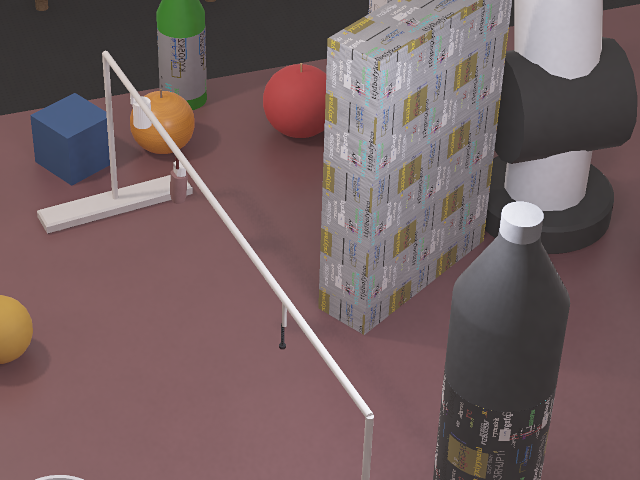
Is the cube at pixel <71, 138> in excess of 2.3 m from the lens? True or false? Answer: False.
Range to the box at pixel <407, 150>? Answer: Roughly 1.38 m.
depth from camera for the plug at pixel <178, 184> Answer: Roughly 1.39 m.
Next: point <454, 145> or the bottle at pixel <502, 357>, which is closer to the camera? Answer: The bottle at pixel <502, 357>.
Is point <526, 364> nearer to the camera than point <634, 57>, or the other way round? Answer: Point <526, 364>.
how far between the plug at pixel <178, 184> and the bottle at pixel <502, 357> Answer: Roughly 0.39 m.
